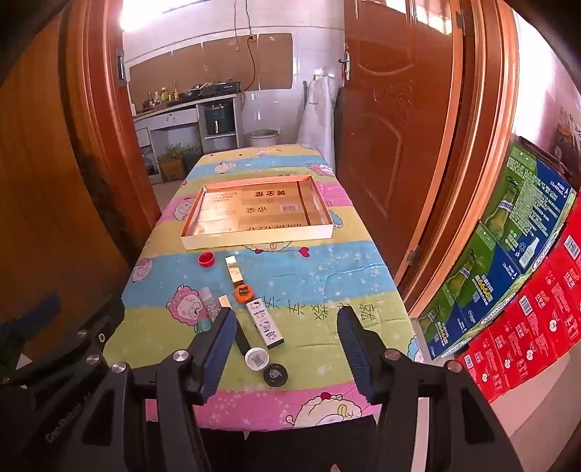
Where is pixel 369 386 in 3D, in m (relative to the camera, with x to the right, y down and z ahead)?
(0.030, 0.049, 0.068)

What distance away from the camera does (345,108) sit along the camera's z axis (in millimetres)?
1058

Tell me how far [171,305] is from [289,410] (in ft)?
0.795

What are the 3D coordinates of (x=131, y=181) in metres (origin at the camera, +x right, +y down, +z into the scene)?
(-0.361, -0.167, 0.402)

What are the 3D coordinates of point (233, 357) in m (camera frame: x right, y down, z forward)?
(-0.073, 0.138, 0.268)

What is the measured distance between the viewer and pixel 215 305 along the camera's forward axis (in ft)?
1.013

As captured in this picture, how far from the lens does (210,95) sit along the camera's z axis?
140.0 centimetres

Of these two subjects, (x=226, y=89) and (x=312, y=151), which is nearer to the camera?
(x=312, y=151)

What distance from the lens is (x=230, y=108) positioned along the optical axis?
63.07 inches

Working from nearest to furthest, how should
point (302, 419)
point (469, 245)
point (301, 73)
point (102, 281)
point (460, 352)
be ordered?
point (302, 419), point (102, 281), point (469, 245), point (460, 352), point (301, 73)

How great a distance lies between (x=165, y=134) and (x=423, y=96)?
2.194 m

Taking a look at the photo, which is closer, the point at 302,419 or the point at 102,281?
the point at 302,419

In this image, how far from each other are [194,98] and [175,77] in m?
0.651

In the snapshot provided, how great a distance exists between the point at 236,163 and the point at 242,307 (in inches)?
23.11

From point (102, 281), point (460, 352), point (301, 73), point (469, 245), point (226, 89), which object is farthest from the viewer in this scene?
point (301, 73)

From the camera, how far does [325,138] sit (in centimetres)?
152.9

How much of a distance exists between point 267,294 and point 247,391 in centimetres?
15.3

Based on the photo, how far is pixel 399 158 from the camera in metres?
0.700

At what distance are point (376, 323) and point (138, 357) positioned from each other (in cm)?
36.4

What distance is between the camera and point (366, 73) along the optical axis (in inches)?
28.64

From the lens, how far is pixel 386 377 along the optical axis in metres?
0.067

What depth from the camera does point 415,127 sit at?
55.5 centimetres

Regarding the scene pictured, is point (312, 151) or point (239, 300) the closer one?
point (239, 300)
